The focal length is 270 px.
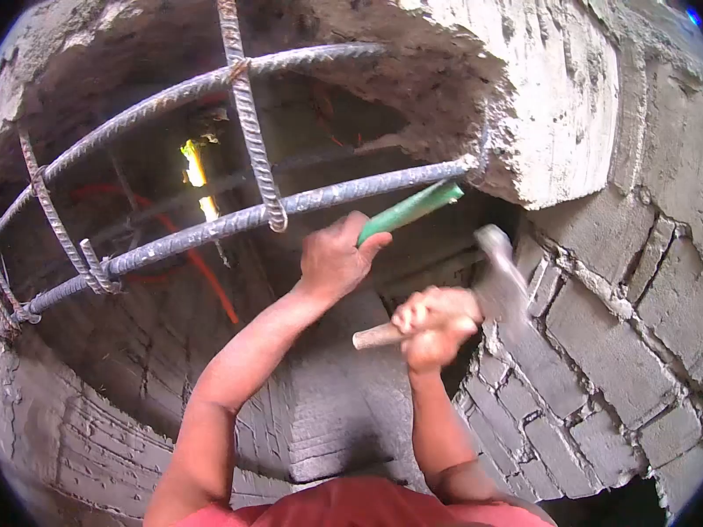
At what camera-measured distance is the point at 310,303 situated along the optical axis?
1.153 ft

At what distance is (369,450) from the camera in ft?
5.067

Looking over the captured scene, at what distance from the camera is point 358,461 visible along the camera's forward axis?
1461mm

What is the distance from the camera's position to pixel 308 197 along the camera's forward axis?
0.678 feet

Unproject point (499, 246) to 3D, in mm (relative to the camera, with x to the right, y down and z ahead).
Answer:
(143, -16, 231)

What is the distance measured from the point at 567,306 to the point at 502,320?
11.02 inches

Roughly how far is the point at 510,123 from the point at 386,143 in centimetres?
15.5

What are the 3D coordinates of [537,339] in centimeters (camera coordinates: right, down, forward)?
(49.4, 20.6, 57.2)

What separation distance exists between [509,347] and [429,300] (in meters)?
0.595

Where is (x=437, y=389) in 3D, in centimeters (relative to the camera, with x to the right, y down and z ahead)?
(11.7, 17.3, 32.6)

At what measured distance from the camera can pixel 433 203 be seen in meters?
0.279

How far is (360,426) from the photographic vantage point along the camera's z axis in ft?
6.109

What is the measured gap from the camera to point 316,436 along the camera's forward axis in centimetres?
182.5

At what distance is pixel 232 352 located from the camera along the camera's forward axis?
1.077 feet

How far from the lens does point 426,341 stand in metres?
0.302
